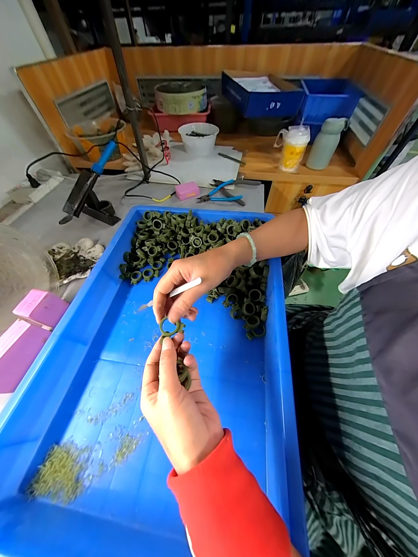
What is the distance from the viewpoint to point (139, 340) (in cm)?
34.6

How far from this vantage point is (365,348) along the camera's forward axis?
0.213m

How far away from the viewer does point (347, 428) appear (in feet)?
0.772

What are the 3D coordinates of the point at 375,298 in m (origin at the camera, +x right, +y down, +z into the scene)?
(0.196, 0.023, 0.208)

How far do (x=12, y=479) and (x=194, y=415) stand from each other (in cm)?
28.4

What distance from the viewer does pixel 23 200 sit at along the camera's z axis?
0.646m

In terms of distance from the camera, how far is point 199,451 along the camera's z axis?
0.162 metres

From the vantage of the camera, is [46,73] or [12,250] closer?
[12,250]

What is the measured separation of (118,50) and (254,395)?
847 mm

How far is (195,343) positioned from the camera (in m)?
0.337

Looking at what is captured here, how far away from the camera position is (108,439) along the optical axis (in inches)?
10.50

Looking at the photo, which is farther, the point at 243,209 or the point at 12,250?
the point at 243,209

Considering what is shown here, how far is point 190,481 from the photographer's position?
0.483ft

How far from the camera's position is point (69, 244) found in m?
0.510

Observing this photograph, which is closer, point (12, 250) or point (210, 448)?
point (210, 448)

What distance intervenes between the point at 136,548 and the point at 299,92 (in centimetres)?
122.8

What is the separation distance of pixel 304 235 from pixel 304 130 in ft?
1.642

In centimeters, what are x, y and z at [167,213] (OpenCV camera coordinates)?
(-10.5, -16.3, 44.5)

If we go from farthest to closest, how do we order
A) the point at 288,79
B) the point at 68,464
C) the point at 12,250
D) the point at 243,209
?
the point at 288,79 > the point at 243,209 > the point at 12,250 > the point at 68,464

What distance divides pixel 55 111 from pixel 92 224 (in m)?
0.547

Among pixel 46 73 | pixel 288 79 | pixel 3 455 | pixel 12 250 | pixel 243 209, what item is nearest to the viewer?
pixel 3 455

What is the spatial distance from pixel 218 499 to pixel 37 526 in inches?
9.22

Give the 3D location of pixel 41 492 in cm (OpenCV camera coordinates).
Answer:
(-22.0, 28.3, 23.3)
